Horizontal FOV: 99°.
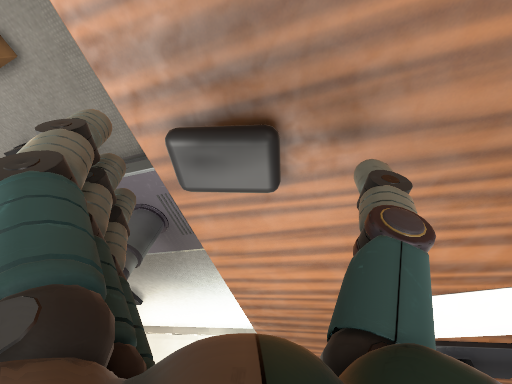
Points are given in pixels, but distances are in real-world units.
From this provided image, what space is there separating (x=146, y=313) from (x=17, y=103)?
233.9 cm

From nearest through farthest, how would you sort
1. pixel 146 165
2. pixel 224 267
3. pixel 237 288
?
pixel 224 267, pixel 237 288, pixel 146 165

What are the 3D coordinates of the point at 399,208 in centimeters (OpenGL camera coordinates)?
(8.7, -1.0, -13.3)

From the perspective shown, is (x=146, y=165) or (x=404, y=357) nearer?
(x=404, y=357)

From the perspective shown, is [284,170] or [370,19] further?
[284,170]

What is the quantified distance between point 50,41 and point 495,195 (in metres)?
1.506

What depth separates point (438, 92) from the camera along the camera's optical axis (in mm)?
217

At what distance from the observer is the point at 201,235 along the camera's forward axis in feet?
1.307

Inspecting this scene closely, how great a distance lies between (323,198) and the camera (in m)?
0.312

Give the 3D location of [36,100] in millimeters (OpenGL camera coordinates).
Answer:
(-1119, 466, -1120)

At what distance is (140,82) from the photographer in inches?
9.90

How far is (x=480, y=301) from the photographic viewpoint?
0.395 m

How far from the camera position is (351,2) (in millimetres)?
187

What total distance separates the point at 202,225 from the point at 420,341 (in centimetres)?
34.1

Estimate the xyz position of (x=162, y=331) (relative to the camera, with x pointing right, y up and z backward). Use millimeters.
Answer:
(-1131, -1687, -2658)

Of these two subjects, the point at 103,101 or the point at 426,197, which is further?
the point at 103,101

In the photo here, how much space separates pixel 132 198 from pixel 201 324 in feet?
9.207

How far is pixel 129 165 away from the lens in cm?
104.2

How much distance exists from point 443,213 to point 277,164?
242 mm

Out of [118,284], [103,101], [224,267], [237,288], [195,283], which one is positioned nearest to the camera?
[118,284]

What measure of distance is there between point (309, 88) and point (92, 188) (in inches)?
8.42

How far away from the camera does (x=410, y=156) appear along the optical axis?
259mm

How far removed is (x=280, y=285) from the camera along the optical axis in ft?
1.508
